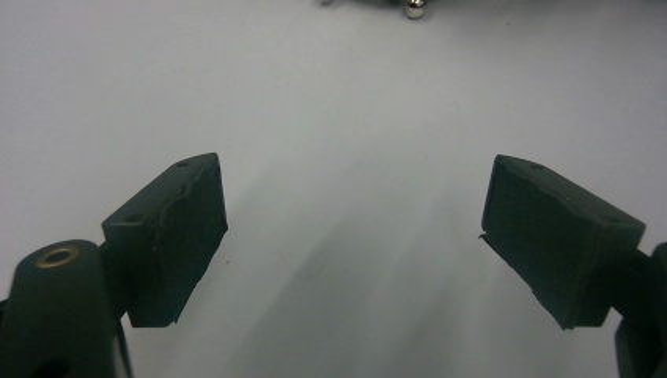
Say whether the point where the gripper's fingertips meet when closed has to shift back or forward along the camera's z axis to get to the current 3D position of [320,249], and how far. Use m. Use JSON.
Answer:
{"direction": "forward", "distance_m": 0.020}

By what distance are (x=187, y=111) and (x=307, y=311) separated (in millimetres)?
120

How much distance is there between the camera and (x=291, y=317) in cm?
11.5

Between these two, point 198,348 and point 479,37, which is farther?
point 479,37

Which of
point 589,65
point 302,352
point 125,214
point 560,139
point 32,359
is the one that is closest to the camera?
point 32,359

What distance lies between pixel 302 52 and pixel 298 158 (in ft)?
0.243

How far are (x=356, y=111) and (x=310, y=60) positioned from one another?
0.046 metres

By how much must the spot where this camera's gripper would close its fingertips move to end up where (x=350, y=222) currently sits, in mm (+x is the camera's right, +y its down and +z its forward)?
(2, 18, 25)

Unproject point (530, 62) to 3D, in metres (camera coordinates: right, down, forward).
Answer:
(0.099, -0.064, 0.169)

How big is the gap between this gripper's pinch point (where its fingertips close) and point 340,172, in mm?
38

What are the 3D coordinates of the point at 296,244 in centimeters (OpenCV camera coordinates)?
(-1.4, 2.1, 12.9)

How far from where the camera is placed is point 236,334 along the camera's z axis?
0.375 feet

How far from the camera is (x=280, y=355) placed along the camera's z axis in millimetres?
110

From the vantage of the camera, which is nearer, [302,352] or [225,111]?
[302,352]

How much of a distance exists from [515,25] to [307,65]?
116 mm

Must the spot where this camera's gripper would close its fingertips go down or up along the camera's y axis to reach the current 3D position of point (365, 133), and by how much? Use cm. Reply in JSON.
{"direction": "up", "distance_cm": 2.1}

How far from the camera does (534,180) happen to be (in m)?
0.079

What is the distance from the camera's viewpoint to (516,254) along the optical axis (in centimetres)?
8.6

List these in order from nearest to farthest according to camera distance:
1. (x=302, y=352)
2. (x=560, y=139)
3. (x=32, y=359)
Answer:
(x=32, y=359), (x=302, y=352), (x=560, y=139)

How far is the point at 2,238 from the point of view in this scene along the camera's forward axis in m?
0.143

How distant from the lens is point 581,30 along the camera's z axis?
17.9 centimetres

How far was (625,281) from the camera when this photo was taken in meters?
0.065

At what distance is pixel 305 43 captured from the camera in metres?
0.195

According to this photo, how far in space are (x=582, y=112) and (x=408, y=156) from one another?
8.1cm

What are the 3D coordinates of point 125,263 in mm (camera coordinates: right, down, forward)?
(-41, 15, 67)

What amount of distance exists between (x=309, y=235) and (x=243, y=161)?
49mm

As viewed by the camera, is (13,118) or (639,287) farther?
(13,118)
